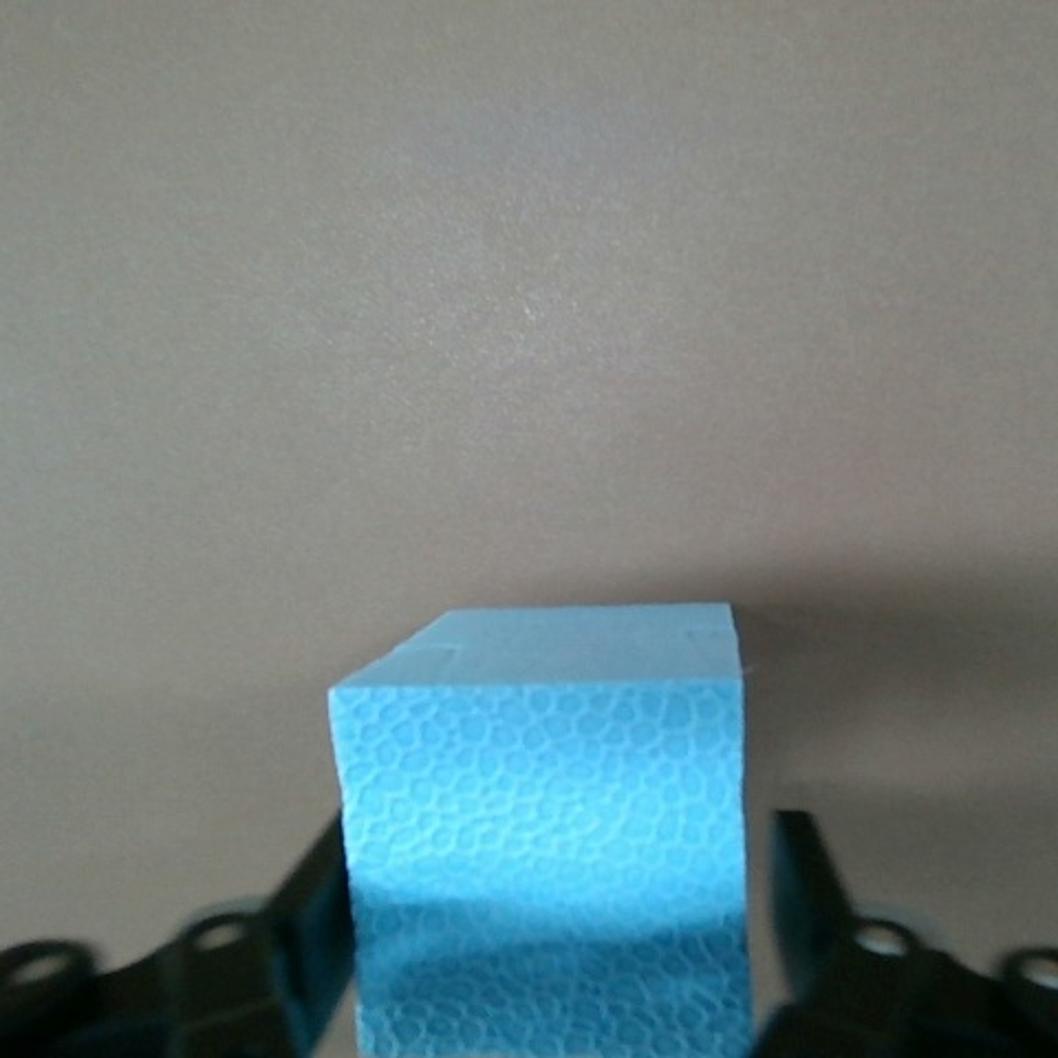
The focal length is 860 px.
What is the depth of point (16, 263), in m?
0.181
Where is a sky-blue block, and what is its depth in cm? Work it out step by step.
Location: (538, 761)
Opposite edges: (348, 840), (742, 829)
Span in pixels = sqrt((742 - 348)^2 + (840 - 829)^2) = 394 px
Physical span: about 5.6 cm
Depth = focal length * physical span / span in pixels = 860 * 5.6 / 394 = 12.2 cm
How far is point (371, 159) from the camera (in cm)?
17.4
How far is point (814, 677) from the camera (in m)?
0.177
